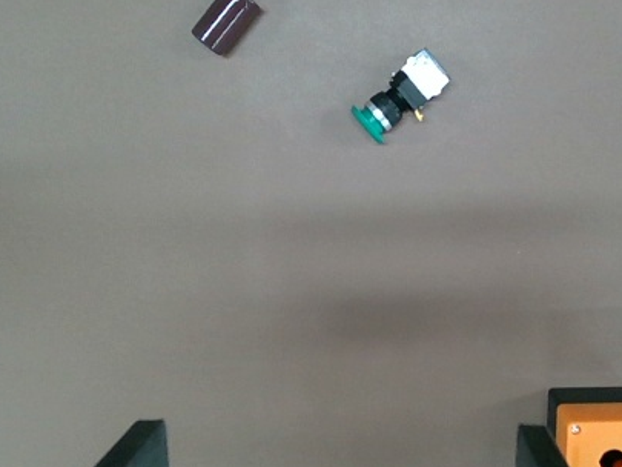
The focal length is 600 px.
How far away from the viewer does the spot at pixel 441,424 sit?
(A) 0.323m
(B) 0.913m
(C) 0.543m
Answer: (C) 0.543m
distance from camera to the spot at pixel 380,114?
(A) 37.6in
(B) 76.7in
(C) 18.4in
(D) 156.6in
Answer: (C) 18.4in
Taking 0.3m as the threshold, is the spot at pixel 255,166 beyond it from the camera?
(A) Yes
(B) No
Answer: (A) Yes
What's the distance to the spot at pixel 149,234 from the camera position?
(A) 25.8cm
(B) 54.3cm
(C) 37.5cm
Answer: (B) 54.3cm
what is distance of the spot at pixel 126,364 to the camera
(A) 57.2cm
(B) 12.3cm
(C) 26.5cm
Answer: (A) 57.2cm
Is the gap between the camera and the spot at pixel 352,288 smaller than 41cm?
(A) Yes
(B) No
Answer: (B) No
